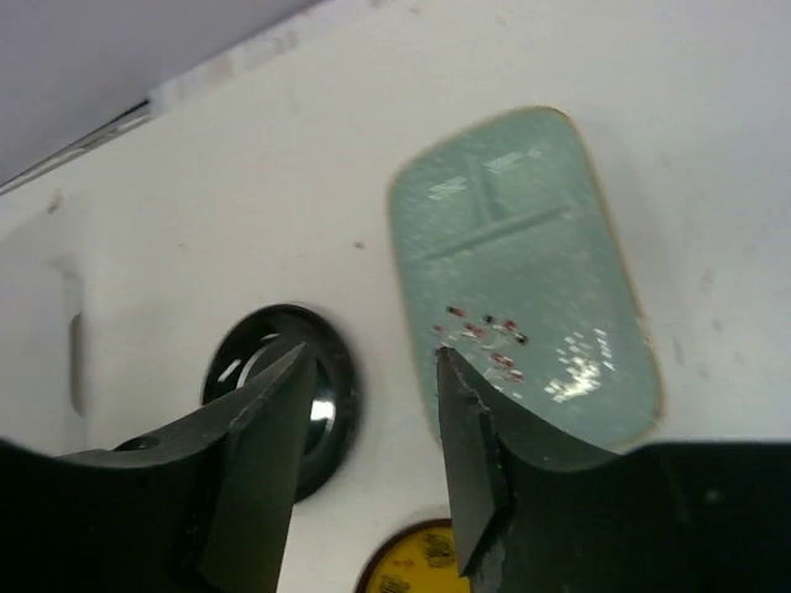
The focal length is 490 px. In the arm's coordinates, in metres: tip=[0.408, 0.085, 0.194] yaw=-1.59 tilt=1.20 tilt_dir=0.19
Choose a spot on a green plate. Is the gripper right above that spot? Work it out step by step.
Green plate: pixel (514, 281)
Spot straight below the gripper: (520, 396)
Offset right in the picture ~ 0.004 m
Offset up in the picture ~ 0.071 m
Picture right, in the arm's axes = (cos(yaw), sin(yaw)) = (cos(-1.59), sin(-1.59)) = (-0.019, -1.000)
Picture up, in the arm's axes = (-sin(yaw), cos(yaw)) = (1.000, -0.019)
Move = offset right * picture right + offset up * picture up = 0.004 * (-0.019, -1.000) + 0.071 * (1.000, -0.019) = (0.071, -0.005) m
Goal = tip + move = (0.408, 0.085) + (0.071, -0.005) = (0.479, 0.080) m
Distance to move = sqrt(0.071**2 + (-0.005)**2) = 0.071 m
Lined up (within 0.02 m)? 0.071 >= 0.02, so no
